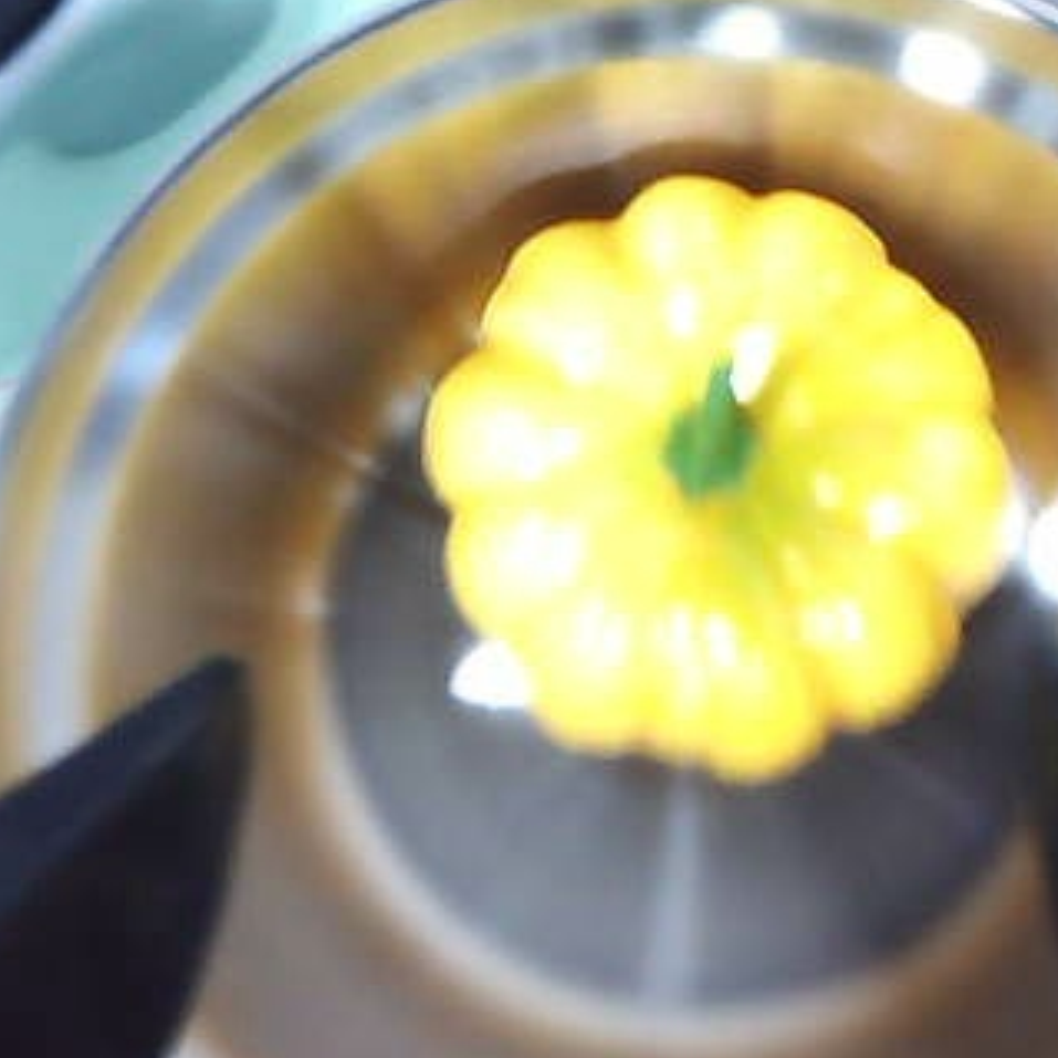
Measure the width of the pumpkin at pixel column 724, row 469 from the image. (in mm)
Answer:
Around 74 mm across.
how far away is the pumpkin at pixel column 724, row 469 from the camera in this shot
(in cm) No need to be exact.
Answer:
That's 18 cm.
